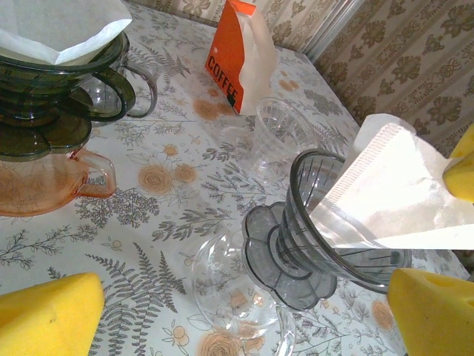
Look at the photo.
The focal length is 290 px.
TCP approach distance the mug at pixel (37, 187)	161mm
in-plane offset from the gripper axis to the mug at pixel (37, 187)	Left by 187mm and down by 49mm
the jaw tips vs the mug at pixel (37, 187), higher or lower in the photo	Lower
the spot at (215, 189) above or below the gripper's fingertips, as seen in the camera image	Above
